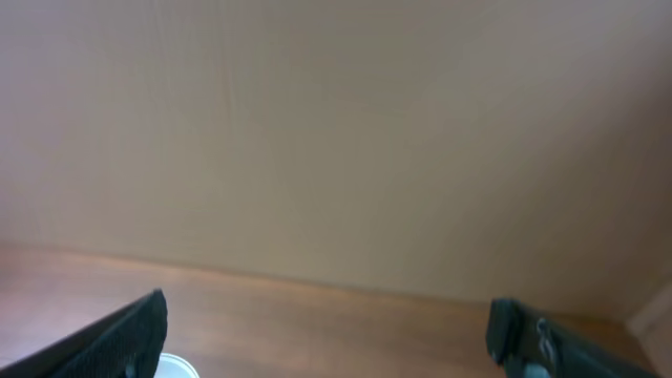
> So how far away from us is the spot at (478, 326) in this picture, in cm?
Roughly 66.1 cm from the viewpoint.
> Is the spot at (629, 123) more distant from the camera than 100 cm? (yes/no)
no
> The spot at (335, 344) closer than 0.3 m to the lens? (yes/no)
no
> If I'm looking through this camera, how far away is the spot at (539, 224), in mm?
567 mm or so.
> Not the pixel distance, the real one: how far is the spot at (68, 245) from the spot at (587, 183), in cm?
Approximately 103.8 cm.
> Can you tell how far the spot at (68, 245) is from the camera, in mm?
776 mm, roughly.
